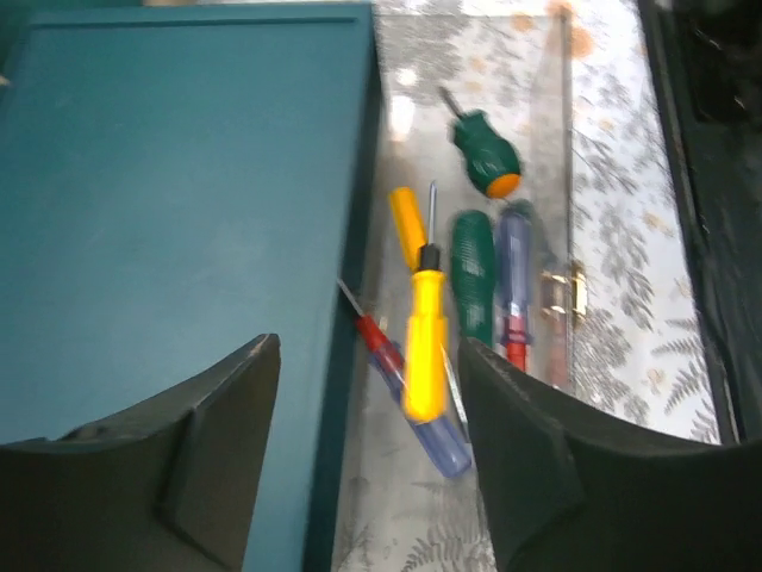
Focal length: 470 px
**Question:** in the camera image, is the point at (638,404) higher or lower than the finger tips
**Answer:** lower

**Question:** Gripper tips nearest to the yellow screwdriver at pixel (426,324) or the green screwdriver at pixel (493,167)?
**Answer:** yellow screwdriver

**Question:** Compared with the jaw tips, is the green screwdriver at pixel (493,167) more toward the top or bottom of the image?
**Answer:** top

